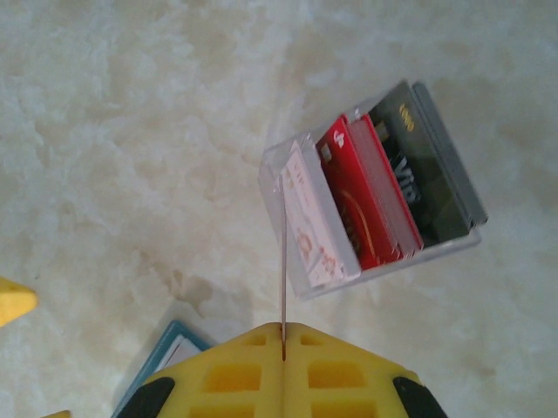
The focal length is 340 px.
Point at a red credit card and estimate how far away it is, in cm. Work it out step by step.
Position in the image: (359, 206)
Edge pixels: (328, 130), (382, 263)
Span in pixels = sqrt((382 - 328)^2 + (263 - 130)^2) = 144 px
True span ≈ 9.0 cm
Depth = focal length * true span / span in pixels = 340 * 9.0 / 144 = 21.2 cm
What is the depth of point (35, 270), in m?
0.316
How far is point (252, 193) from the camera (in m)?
0.280
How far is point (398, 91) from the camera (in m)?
0.196
